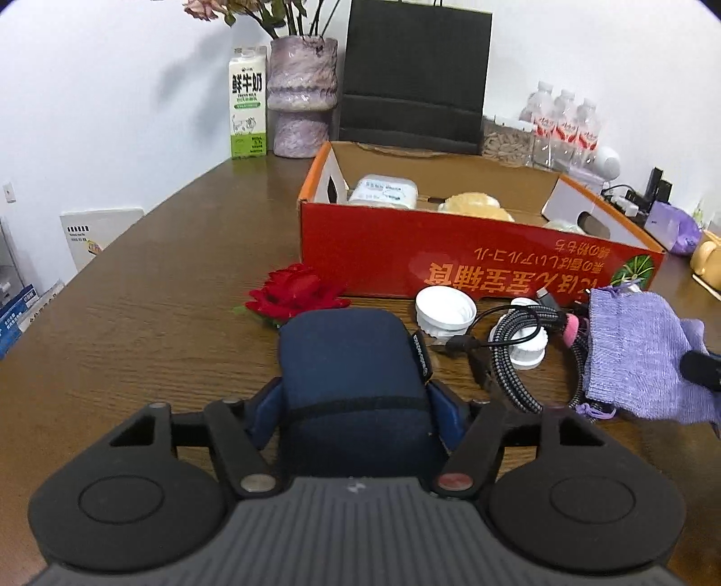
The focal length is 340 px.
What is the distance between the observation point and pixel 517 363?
198mm

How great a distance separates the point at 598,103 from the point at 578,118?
0.315 ft

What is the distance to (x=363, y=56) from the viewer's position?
1.588ft

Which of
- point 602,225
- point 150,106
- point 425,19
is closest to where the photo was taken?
point 602,225

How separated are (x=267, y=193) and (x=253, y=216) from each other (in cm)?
8.1

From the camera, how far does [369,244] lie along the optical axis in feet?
0.723

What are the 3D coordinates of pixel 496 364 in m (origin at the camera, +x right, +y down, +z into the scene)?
(0.079, 0.035, 0.177)

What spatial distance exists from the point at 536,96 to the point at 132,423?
0.804 m

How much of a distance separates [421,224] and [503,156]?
49.1cm

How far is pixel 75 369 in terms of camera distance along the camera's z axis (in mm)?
171

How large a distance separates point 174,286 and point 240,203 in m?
0.186

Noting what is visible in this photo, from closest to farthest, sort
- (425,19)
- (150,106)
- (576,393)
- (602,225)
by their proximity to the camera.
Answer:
(576,393)
(602,225)
(425,19)
(150,106)

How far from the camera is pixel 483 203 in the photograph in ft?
0.953

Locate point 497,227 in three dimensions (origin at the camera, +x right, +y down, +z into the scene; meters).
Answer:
(0.093, -0.050, 0.209)

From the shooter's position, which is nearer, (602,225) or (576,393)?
(576,393)

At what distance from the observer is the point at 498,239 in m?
0.215

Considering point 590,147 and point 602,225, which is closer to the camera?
point 602,225

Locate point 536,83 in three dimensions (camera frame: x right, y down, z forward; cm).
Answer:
(39.4, -48.2, 55.0)

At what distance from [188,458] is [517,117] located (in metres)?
0.807

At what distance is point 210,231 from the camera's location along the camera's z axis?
0.337 m

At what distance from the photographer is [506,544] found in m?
0.041

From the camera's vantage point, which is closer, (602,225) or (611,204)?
(602,225)

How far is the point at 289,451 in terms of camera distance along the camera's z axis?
0.402 feet
